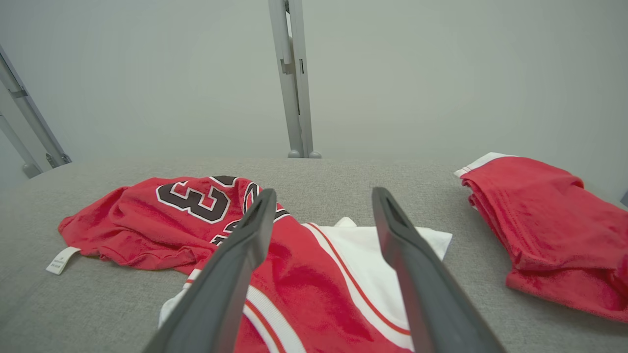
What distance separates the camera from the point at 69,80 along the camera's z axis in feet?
2.56

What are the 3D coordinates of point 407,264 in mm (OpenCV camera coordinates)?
(28, 26, 72)

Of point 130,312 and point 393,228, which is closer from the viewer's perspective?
point 393,228

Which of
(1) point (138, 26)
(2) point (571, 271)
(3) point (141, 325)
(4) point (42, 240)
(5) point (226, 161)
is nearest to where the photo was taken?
(2) point (571, 271)

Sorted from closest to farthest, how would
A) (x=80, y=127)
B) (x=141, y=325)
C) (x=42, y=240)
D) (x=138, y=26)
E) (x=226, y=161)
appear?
1. (x=141, y=325)
2. (x=42, y=240)
3. (x=226, y=161)
4. (x=138, y=26)
5. (x=80, y=127)

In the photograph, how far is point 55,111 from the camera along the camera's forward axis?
0.86 meters

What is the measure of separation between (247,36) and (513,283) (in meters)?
0.70

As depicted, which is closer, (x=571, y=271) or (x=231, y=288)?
(x=231, y=288)

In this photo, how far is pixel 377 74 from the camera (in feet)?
1.95

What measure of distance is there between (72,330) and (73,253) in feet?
0.32

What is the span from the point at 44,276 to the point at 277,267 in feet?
0.87

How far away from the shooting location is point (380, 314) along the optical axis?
0.18m

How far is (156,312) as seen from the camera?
0.663ft

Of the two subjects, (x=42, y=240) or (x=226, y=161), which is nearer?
(x=42, y=240)

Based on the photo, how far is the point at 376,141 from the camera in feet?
2.26

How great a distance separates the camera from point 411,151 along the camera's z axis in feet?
2.24

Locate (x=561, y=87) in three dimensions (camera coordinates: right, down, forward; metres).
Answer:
(0.569, -0.206, 0.526)

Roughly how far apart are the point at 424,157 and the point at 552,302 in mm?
538

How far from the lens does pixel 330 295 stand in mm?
176

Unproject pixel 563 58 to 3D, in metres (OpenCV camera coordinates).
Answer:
(0.546, -0.258, 0.498)

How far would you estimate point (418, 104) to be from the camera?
613 millimetres

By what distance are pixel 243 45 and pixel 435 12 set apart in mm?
463

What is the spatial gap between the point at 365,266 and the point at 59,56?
112.3 centimetres
